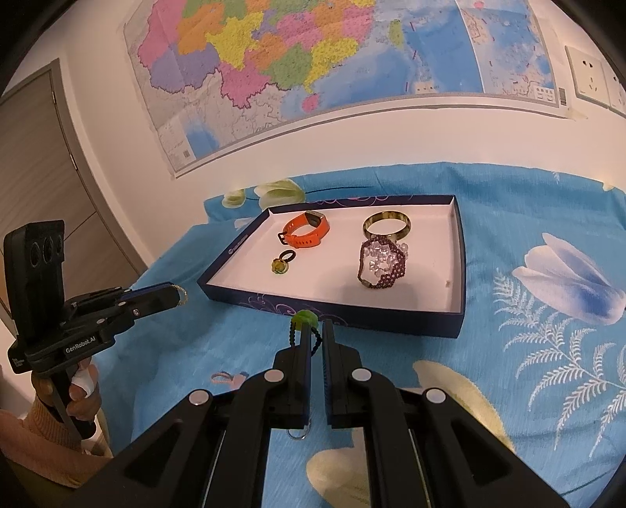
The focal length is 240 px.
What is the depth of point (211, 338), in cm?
24.4
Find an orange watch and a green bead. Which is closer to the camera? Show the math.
Orange watch: pixel (312, 217), depth ≈ 34.2 cm
Green bead: pixel (303, 316), depth ≈ 13.2 cm
Compare the depths: 13.2 < 34.2
Answer: green bead
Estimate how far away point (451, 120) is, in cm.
25.8
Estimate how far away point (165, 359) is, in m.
0.235
